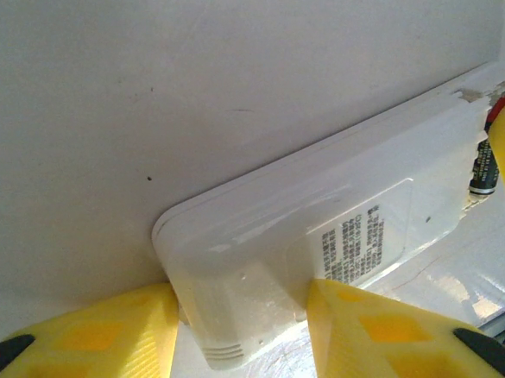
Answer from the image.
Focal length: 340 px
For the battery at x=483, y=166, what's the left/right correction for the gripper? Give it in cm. right: 8.5 cm
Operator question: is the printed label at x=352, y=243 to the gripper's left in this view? no
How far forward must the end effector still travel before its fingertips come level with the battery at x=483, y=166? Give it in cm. 3.8 cm
